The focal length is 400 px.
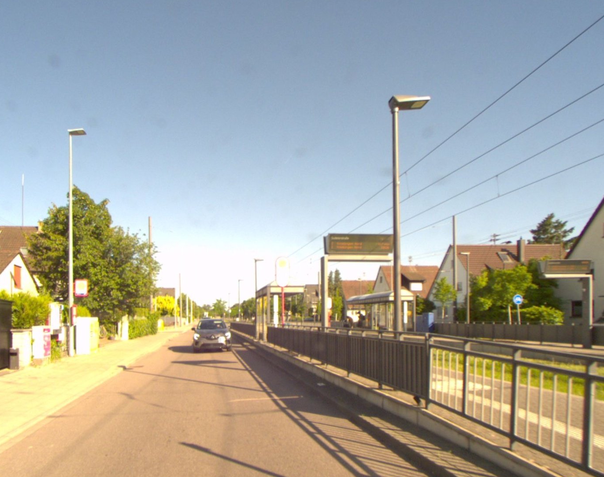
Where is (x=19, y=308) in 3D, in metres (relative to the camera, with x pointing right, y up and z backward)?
(-8.31, -1.89, -10.33)

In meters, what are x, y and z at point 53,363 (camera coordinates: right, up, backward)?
(-8.10, -3.92, -11.35)

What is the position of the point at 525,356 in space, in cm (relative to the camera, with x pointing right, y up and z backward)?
(772, -430, -1548)

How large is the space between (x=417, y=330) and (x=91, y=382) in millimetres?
22342

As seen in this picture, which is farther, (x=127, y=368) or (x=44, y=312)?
(x=127, y=368)

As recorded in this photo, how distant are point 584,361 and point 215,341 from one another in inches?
508

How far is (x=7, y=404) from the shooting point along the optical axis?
21.1 feet

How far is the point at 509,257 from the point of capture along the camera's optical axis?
5085 cm

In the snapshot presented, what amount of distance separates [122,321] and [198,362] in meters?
12.5

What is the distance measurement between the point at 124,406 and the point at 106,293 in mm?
18680

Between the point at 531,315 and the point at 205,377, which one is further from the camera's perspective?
the point at 531,315

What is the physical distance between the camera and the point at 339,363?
27.1 feet

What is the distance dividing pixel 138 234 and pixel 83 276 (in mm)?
4352

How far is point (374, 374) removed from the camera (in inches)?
260

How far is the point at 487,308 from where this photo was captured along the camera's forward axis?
3524cm

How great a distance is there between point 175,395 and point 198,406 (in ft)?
4.62

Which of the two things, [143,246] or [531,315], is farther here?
[531,315]

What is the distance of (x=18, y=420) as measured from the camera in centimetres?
560

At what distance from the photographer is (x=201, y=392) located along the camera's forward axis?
8.53 m

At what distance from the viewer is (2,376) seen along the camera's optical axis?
903 cm

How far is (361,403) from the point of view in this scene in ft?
21.9

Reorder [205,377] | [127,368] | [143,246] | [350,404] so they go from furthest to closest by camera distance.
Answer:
1. [143,246]
2. [127,368]
3. [205,377]
4. [350,404]

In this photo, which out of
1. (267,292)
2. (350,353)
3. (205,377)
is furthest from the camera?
(267,292)
